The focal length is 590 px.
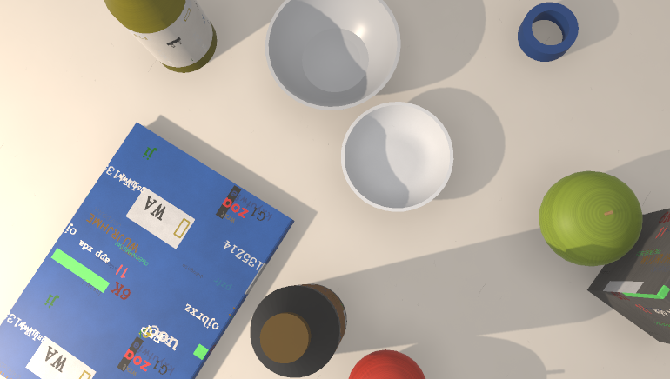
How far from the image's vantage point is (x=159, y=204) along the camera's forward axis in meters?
0.517

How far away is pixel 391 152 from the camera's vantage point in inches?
20.45

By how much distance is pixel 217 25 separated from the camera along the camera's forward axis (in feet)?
1.813

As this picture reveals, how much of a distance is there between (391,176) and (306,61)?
13.2cm

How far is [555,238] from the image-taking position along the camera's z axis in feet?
1.492

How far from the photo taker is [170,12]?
0.446 meters

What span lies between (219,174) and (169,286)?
4.17 inches

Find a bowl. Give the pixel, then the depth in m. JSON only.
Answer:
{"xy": [397, 156], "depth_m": 0.518}

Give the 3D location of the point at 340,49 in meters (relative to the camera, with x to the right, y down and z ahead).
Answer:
(0.005, -0.128, 0.537)

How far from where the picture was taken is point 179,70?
1.782 feet

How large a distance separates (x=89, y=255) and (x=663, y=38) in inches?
21.36

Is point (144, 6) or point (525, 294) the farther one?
point (525, 294)

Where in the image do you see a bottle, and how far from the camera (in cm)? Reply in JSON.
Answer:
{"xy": [298, 329], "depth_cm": 35.8}

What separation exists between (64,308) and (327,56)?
32.0 centimetres

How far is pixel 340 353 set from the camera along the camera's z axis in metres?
0.501

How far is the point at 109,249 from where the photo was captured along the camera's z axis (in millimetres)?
514

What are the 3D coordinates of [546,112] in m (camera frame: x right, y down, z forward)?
(0.188, -0.068, 0.519)

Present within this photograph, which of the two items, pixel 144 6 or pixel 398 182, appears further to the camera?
pixel 398 182
